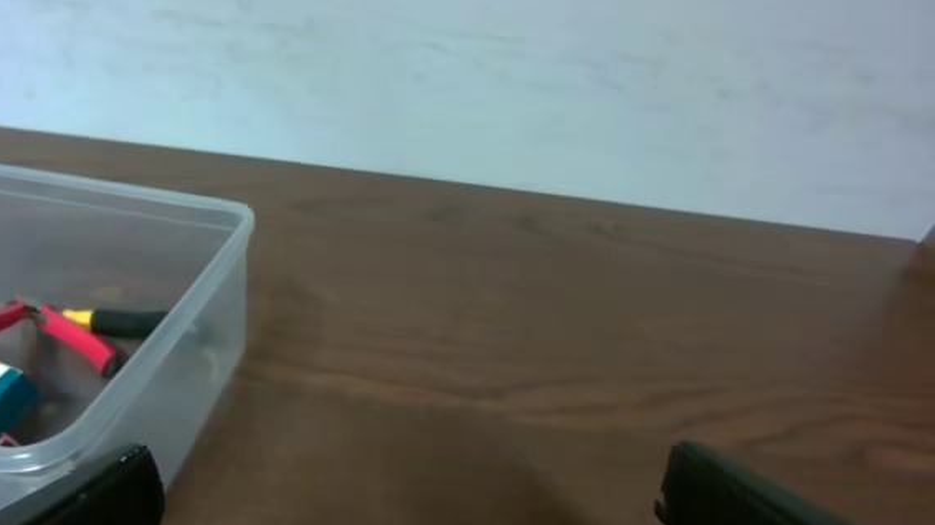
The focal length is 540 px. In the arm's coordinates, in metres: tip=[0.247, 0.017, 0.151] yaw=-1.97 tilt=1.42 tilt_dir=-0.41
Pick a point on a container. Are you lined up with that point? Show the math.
Container: pixel (192, 327)
Where the gripper would land, going straight down: below the image
Error right in the image ≈ -0.093 m
Error up in the image ≈ 0.138 m
Image right, in the arm's axes = (cos(yaw), sin(yaw)) = (cos(-1.97), sin(-1.97)) = (-0.389, -0.921)
Image up, in the arm's axes = (-sin(yaw), cos(yaw)) = (0.921, -0.389)
Move = error right * image right + error up * image up = -0.093 * (-0.389, -0.921) + 0.138 * (0.921, -0.389) = (0.163, 0.032) m
Goal = tip + move = (0.247, 0.017) + (0.163, 0.032) = (0.410, 0.049) m
Distance to move = sqrt(0.163^2 + 0.032^2) = 0.166 m
Lined up (within 0.02 m)? 0.166 >= 0.02, so no
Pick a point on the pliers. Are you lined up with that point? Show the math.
Pliers: pixel (85, 342)
Where the gripper would land, going straight down: below the image
Error right in the image ≈ -0.180 m
Error up in the image ≈ 0.186 m
Image right, in the arm's axes = (cos(yaw), sin(yaw)) = (cos(-1.97), sin(-1.97)) = (-0.389, -0.921)
Image up, in the arm's axes = (-sin(yaw), cos(yaw)) = (0.921, -0.389)
Move = error right * image right + error up * image up = -0.180 * (-0.389, -0.921) + 0.186 * (0.921, -0.389) = (0.241, 0.093) m
Goal = tip + move = (0.247, 0.017) + (0.241, 0.093) = (0.488, 0.110) m
Distance to move = sqrt(0.241^2 + 0.093^2) = 0.258 m
Lined up (within 0.02 m)? 0.258 >= 0.02, so no
